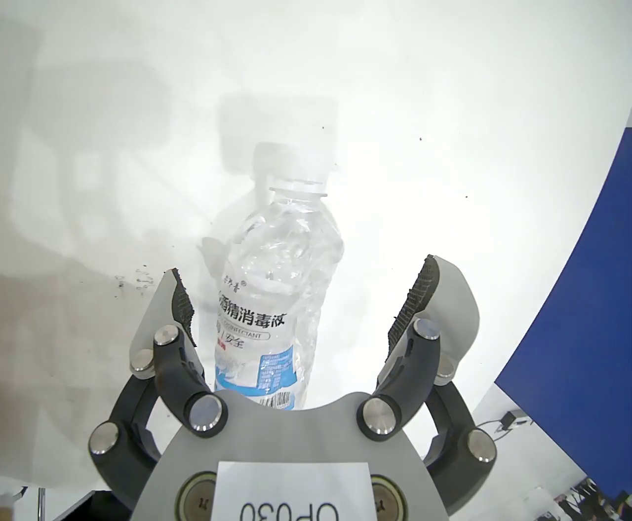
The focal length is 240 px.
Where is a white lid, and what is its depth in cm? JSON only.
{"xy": [295, 168], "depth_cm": 15.0}
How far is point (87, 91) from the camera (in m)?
0.12
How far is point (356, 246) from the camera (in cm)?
18.0
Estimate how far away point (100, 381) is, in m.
0.19
